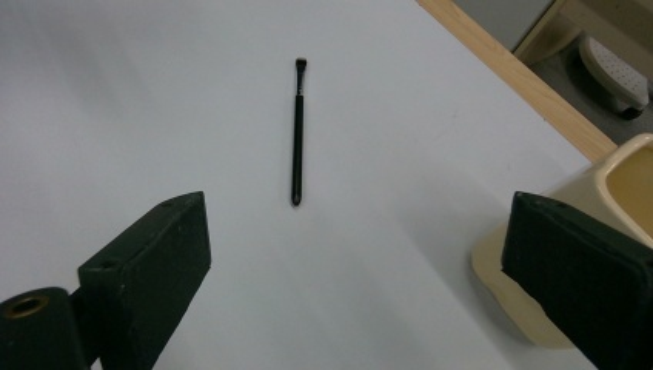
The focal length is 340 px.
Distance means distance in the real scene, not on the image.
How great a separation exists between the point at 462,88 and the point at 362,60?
0.108m

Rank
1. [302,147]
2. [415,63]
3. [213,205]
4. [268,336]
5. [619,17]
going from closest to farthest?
[268,336]
[213,205]
[302,147]
[415,63]
[619,17]

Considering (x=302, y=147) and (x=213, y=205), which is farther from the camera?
(x=302, y=147)

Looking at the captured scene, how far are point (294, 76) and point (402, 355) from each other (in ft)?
0.775

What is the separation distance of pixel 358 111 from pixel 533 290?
9.06 inches

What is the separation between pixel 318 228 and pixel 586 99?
181.0 cm

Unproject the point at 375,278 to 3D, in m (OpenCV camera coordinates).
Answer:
(0.032, 0.062, 0.220)

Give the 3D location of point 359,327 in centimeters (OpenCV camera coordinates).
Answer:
(2.0, 8.7, 20.2)

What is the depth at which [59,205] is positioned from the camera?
7.90 inches

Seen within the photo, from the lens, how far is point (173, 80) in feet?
0.882

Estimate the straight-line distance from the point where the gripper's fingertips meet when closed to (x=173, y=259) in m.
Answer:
0.062

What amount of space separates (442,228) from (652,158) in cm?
12.4

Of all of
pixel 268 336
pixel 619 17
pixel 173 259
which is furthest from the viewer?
pixel 619 17

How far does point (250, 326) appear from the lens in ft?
0.623

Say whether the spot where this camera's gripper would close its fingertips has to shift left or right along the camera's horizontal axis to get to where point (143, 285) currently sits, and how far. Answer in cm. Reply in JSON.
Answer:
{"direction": "left", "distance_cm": 3.8}

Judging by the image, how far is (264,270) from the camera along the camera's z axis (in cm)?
20.8

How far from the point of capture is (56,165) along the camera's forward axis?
213 millimetres

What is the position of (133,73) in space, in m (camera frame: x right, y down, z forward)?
(-0.153, -0.088, 0.264)

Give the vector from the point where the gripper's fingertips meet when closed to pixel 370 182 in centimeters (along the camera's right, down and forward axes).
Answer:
(2.5, -0.8, 14.6)

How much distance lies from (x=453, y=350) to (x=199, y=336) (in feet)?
0.498

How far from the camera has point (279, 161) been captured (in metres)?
0.251

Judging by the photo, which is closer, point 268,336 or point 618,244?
point 618,244

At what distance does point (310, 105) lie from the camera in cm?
28.7

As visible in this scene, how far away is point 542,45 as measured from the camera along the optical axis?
1.413 meters

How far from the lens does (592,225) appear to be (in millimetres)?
74

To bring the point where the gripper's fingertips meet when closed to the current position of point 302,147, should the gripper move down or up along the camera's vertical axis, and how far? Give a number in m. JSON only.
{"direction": "up", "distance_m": 0.036}

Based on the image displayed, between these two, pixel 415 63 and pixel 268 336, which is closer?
pixel 268 336
